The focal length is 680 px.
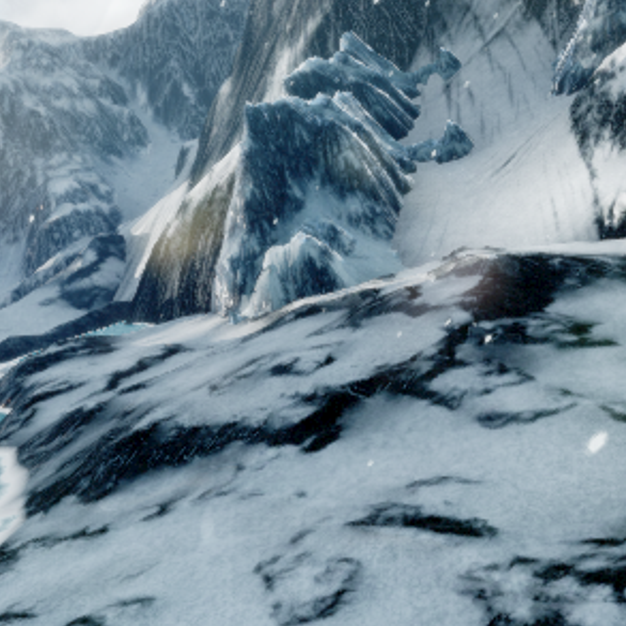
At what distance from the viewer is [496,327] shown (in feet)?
35.3

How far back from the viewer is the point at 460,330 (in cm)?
1089

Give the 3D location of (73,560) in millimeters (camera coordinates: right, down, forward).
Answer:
(-2647, 2691, 7726)

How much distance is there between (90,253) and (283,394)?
1497 inches

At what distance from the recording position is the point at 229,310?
22431 millimetres

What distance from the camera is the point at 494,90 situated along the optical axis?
102 ft

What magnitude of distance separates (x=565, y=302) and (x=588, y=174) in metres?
11.2

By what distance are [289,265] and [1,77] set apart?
196 feet

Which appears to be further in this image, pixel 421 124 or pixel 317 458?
pixel 421 124

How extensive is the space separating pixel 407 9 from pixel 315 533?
37860 mm

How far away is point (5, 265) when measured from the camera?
184 ft

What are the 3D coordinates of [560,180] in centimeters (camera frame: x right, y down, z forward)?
(794, -434, 2189)

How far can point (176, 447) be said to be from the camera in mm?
10166

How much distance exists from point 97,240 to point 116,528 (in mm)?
40514

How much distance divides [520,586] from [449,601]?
50 cm

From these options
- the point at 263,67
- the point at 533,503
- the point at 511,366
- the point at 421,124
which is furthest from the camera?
the point at 263,67

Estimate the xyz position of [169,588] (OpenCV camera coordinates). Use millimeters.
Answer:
(-1309, 2466, 6406)

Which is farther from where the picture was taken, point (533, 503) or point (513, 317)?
point (513, 317)

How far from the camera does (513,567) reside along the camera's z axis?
5.17 metres

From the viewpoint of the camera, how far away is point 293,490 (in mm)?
7931

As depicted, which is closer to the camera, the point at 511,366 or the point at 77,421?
the point at 511,366

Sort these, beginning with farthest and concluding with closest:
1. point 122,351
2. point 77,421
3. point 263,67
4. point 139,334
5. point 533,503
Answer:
point 263,67
point 139,334
point 122,351
point 77,421
point 533,503

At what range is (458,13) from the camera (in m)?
37.1
